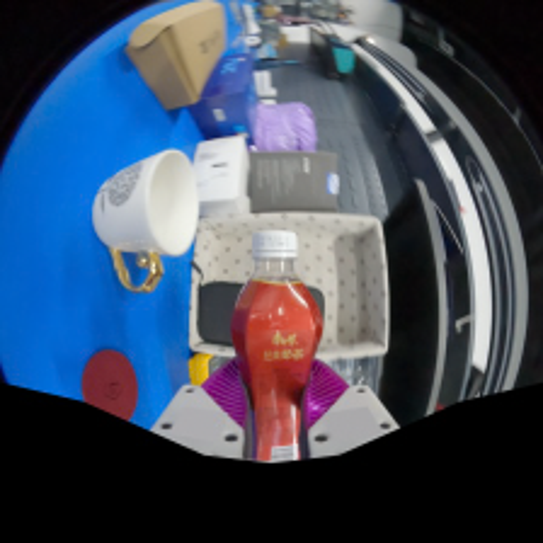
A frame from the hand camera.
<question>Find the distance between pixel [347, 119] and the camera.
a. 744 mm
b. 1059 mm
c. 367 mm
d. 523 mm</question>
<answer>a.</answer>
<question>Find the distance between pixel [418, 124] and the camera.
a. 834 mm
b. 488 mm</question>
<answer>b.</answer>
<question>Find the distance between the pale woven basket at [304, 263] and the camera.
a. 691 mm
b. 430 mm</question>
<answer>b.</answer>
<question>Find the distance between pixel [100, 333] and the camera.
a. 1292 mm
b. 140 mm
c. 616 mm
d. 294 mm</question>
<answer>b.</answer>
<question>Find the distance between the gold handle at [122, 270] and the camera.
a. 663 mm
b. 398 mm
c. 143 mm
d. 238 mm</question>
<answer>c.</answer>
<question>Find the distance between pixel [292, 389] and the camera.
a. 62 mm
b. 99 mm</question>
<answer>b.</answer>
